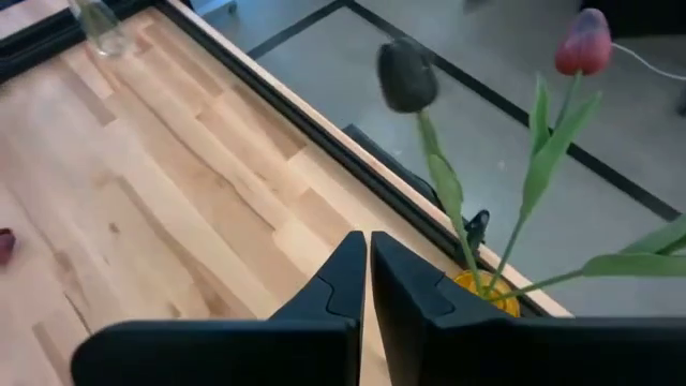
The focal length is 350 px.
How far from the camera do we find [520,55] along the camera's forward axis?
175.0 cm

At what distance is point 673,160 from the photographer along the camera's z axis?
145.0 centimetres

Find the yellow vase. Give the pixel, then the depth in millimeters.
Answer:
[488,287], 317 millimeters

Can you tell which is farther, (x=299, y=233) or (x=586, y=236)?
(x=586, y=236)

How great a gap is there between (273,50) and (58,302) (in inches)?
63.78

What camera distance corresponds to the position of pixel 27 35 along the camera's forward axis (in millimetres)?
596

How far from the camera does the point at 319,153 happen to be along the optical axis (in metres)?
0.499

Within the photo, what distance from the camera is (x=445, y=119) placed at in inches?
61.91

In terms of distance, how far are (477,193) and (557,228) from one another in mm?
321

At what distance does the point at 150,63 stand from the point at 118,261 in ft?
1.133

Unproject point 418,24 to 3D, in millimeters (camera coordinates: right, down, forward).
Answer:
(416, -888, 1865)

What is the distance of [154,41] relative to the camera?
2.016 feet

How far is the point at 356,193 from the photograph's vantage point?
46.9 cm

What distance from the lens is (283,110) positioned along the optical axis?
0.526 meters

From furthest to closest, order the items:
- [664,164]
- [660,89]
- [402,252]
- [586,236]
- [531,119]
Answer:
1. [660,89]
2. [664,164]
3. [586,236]
4. [531,119]
5. [402,252]

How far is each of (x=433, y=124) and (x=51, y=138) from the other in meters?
1.361

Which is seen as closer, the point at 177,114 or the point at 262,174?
the point at 262,174

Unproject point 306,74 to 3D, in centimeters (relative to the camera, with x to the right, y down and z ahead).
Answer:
(-17.2, -56.4, 171.0)
